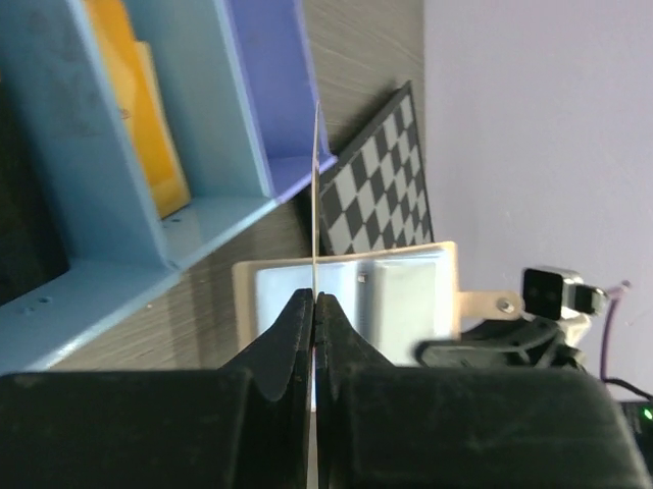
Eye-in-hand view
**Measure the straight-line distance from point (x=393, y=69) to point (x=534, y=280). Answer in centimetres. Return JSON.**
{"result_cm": 36.0}

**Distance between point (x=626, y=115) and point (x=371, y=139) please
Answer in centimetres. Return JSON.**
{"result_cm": 41.5}

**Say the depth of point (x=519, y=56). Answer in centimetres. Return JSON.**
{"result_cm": 68.5}

